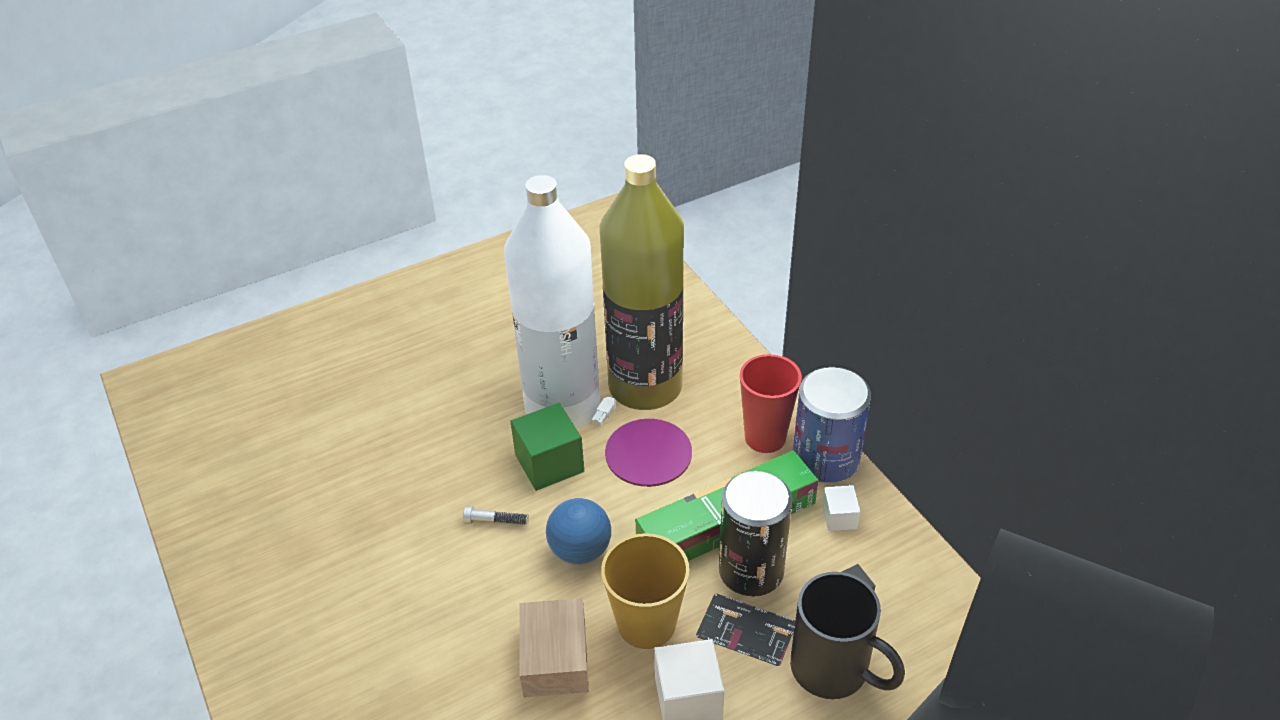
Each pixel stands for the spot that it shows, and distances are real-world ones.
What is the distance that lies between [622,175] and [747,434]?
2.05 metres

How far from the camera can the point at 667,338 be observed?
1.27m

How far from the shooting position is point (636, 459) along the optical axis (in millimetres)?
1276

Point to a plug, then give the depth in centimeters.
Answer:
(604, 411), 131.8 centimeters

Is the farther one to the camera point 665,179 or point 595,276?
point 665,179

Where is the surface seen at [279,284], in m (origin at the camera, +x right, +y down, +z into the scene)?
(-0.912, -0.191, 2.926)

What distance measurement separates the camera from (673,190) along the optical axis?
10.094ft

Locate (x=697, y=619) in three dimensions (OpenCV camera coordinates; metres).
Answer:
(0.056, 0.254, 1.132)

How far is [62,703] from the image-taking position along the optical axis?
2.10 metres

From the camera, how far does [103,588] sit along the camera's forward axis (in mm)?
2276

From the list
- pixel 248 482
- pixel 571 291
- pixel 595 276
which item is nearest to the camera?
pixel 571 291

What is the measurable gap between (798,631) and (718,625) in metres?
0.11

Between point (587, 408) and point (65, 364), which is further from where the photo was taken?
point (65, 364)

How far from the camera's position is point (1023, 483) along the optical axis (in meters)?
1.59

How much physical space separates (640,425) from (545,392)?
0.390 ft

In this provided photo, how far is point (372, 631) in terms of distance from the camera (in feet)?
3.71

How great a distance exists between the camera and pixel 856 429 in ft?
3.92

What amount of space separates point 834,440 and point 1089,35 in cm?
50.0
